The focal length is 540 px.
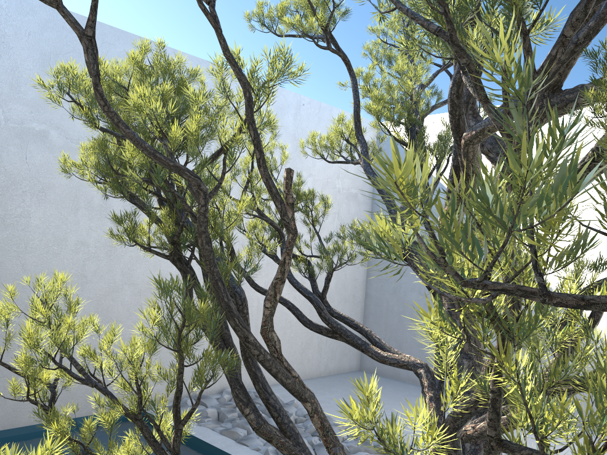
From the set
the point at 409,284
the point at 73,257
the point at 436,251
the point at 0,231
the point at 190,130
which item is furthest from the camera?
the point at 409,284

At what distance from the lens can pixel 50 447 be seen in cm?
60

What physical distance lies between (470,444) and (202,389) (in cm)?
102

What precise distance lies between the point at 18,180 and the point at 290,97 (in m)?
2.55

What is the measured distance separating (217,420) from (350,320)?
7.78ft

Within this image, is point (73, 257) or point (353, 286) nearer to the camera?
point (73, 257)

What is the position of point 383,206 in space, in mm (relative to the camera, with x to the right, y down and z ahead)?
(872, -228, 5944)

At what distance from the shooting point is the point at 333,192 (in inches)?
221

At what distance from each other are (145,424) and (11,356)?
2.83 m

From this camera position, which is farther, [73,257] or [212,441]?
[73,257]

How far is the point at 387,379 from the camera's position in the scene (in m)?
5.63

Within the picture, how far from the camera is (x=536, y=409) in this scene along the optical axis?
19.6 inches

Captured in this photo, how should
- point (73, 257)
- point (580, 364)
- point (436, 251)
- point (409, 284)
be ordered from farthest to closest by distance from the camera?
point (409, 284), point (73, 257), point (580, 364), point (436, 251)

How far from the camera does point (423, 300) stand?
549 centimetres

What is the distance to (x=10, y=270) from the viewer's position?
11.2 ft

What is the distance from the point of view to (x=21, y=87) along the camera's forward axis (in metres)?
3.48

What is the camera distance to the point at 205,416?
390 centimetres

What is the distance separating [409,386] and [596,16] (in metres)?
4.84

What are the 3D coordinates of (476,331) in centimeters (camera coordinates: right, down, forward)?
(57, 34, 177)

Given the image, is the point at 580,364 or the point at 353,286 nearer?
the point at 580,364

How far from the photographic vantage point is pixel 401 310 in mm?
5670

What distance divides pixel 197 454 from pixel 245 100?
2.91m

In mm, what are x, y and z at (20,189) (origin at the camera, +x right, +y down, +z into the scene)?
(-1798, -242, 3473)
